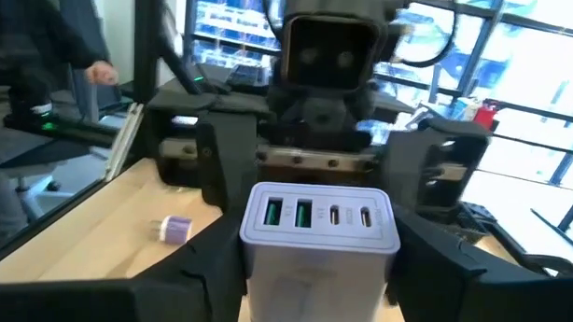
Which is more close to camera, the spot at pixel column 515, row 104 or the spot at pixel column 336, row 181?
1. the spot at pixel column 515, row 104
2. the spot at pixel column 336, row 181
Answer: 2
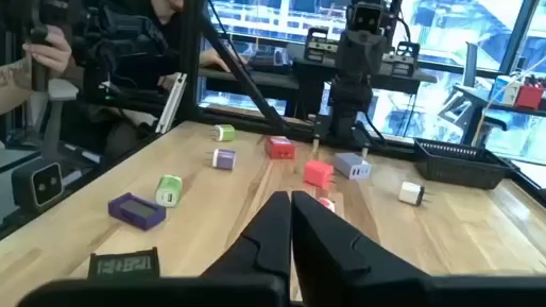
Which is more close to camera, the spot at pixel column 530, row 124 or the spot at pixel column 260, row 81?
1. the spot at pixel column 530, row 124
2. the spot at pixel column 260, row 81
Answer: 2
